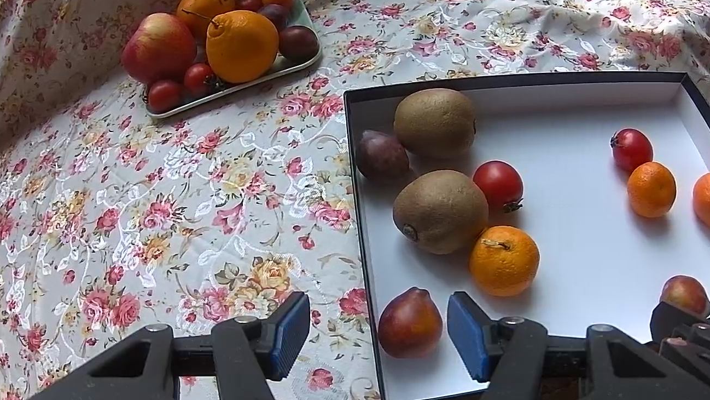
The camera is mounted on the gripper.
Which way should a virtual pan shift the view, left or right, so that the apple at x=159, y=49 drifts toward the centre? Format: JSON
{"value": "left"}
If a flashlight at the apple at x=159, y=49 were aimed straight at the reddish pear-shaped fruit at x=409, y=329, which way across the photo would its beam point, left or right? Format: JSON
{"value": "right"}
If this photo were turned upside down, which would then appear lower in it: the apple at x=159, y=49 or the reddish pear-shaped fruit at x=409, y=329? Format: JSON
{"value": "the apple"}
